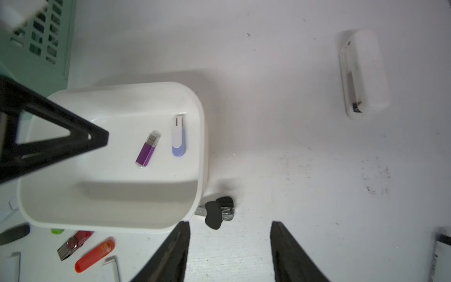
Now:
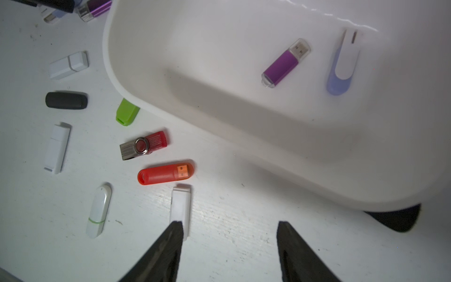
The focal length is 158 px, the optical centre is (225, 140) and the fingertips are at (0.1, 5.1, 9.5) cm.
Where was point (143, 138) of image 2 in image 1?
[72, 237]
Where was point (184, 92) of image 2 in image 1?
[94, 192]
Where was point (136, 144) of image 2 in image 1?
[69, 244]
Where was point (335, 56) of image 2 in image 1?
[171, 135]
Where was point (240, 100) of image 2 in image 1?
[129, 183]
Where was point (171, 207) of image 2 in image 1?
[103, 280]
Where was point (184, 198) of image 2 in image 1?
[111, 268]
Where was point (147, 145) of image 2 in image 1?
[76, 241]
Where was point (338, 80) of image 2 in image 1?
[176, 148]
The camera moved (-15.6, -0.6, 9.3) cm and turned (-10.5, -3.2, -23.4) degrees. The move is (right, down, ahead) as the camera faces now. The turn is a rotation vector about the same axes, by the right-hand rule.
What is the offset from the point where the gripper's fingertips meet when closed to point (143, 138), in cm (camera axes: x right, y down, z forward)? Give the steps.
Match in image 1: (72, 237)
Lens distortion: small
With the camera's turn undone = (72, 237) rotated by (10.5, 3.2, 23.4) degrees = (78, 140)
Shift in x = 78 - 143 = -65 px
Pixels from centre = 78 - 225 = -147 px
Depth = (focal length * move right - pixels from centre * move ahead) / shift = (158 * (-15.6) - (-147) * 9.3) / (-65) = (-2464.8 - (-1367.1)) / (-65) = -1097.7 / (-65) = 16.9 cm
Right of the camera = (x - centre x) * depth / focal length = (143 - 225) * 16.9 / 158 = -8.8 cm
Down from the camera = (y - centre y) * depth / focal length = (138 - 140) * 16.9 / 158 = -0.2 cm
From the fingertips = (right, down, depth) - fingertips = (-8.8, -0.2, 16.9) - (0.1, 5.1, 9.5) = (-8.9, -5.3, 7.4) cm
Would the fingertips close on that exact spot? no
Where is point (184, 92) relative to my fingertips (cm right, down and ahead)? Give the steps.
Match in image 1: (94, 192)
Lens distortion: small
With the camera's turn undone = (94, 192) rotated by (10.5, 3.2, 23.4) degrees = (106, 110)
Shift in x = 106 - 184 = -78 px
Pixels from centre = 106 - 225 = -119 px
Depth = (focal length * move right - pixels from centre * move ahead) / shift = (158 * (-15.6) - (-119) * 9.3) / (-78) = (-2464.8 - (-1106.7)) / (-78) = -1358.1 / (-78) = 17.4 cm
Right of the camera: about -4.5 cm
Down from the camera: about -4.9 cm
From the fingertips = (right, down, depth) - fingertips = (-4.5, -4.9, 17.4) - (0.1, 5.1, 9.5) = (-4.6, -10.0, 7.9) cm
Would the fingertips close on that exact spot? no
